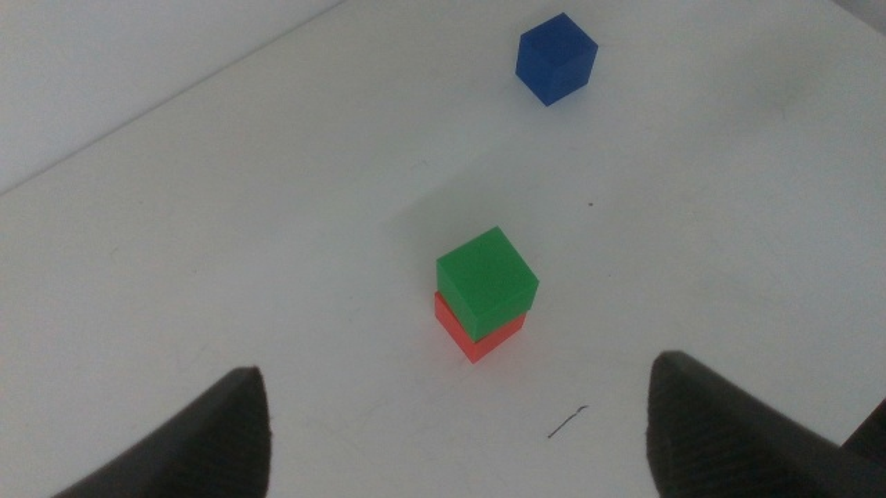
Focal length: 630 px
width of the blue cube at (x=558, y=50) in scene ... 7.1 cm
